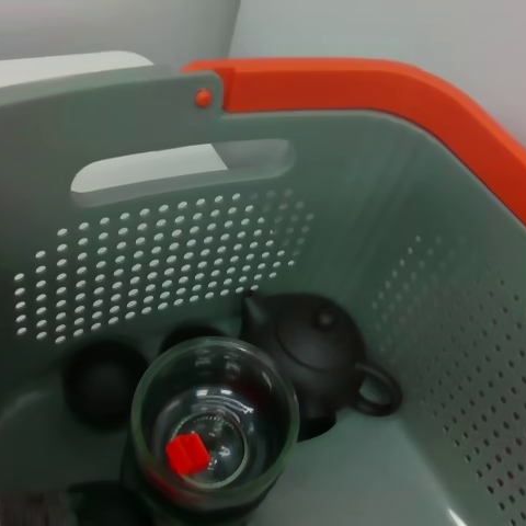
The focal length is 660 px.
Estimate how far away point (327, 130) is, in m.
0.341
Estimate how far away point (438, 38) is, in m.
0.381
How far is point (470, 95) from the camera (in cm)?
36.5
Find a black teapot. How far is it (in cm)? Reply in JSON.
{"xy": [306, 331], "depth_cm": 38.7}
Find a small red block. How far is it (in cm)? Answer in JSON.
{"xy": [190, 457], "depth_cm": 34.0}
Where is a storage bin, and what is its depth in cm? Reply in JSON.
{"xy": [401, 208], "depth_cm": 37.1}
